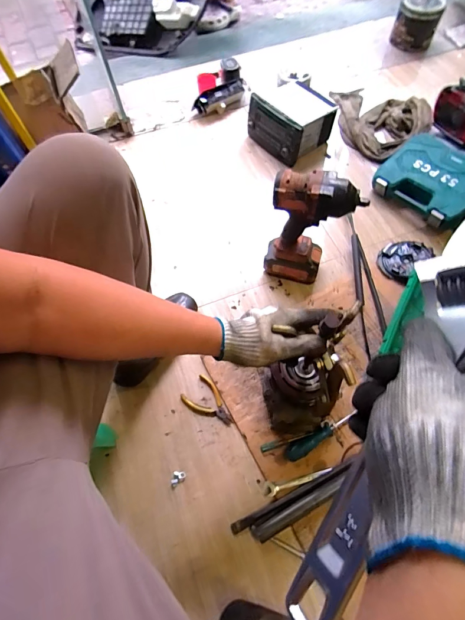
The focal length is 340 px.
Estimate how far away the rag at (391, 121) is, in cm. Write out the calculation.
Opposite edges: (329, 95), (431, 109)
Actual size across the view ≈ 33.2 cm
Apparent size = √((431 − 329)² + (109 − 95)²) = 103 px
Depth = focal length × actual size ÷ apparent size = 340 × 33.2 ÷ 103 = 109.6 cm
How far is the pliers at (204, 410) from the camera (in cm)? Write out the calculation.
Opposite edges: (200, 374), (229, 425)
Actual size across the view ≈ 12.2 cm
Apparent size = √((229 − 200)² + (425 − 374)²) = 59 px
Depth = focal length × actual size ÷ apparent size = 340 × 12.2 ÷ 59 = 70.3 cm
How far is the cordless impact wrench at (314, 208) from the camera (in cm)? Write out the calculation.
Opposite edges: (314, 170), (314, 282)
Actual size across the view ≈ 24.2 cm
Apparent size = 282 − 170 = 112 px
Depth = focal length × actual size ÷ apparent size = 340 × 24.2 ÷ 112 = 73.5 cm
